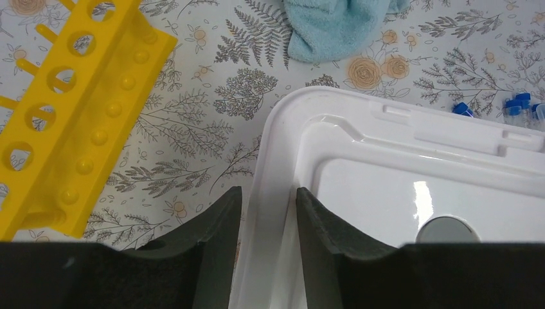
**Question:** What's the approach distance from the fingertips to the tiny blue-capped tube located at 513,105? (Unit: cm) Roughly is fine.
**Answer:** roughly 17 cm

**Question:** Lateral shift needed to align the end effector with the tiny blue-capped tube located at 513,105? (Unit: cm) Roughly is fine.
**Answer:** right: 28 cm

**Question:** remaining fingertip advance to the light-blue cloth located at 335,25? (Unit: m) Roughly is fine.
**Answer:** roughly 0.23 m

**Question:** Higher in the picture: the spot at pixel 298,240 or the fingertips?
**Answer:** the fingertips

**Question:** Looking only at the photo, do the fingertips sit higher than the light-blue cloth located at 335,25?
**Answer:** no

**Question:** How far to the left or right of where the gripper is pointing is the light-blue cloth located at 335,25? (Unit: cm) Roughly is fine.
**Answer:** right: 7 cm

